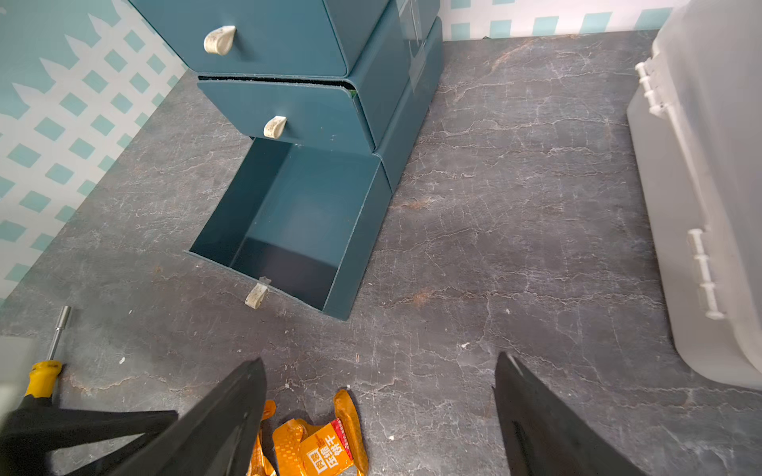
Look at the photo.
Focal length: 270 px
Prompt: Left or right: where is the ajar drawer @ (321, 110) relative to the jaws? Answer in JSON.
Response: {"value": "left"}

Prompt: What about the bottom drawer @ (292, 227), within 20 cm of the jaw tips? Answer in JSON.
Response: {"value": false}

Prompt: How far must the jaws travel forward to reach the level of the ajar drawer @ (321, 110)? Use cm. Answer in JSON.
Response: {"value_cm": 19.0}

